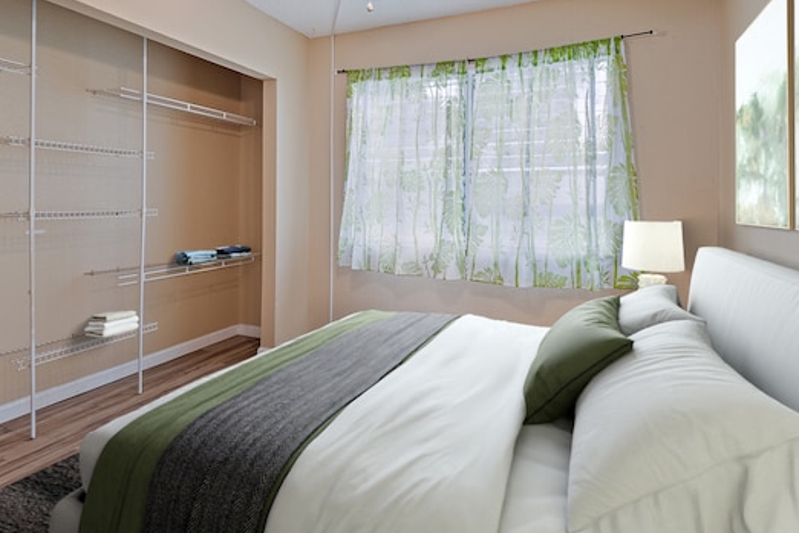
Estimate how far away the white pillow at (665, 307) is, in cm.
165.2
